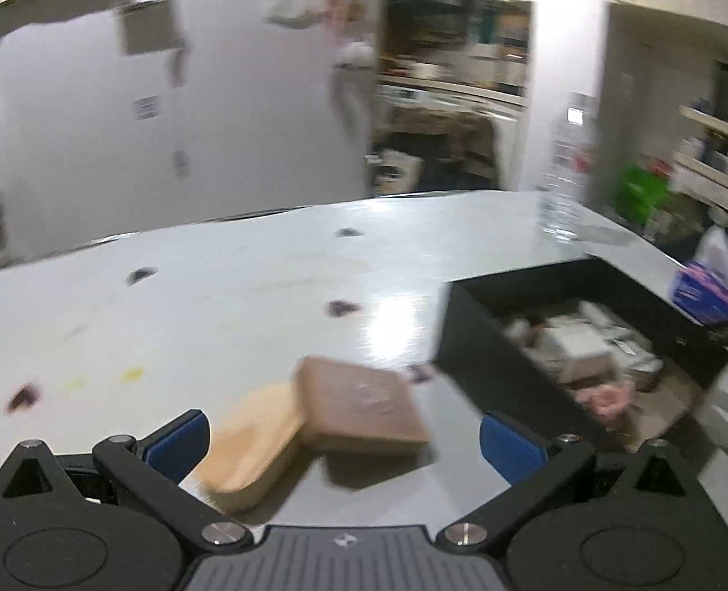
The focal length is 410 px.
* **the spot at <435, 150> depth (centimetres):** 121.6
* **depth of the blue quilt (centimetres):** not in this picture
* **brown square block position in the image:** <362, 406>
* **white table (x, y):** <180, 302>
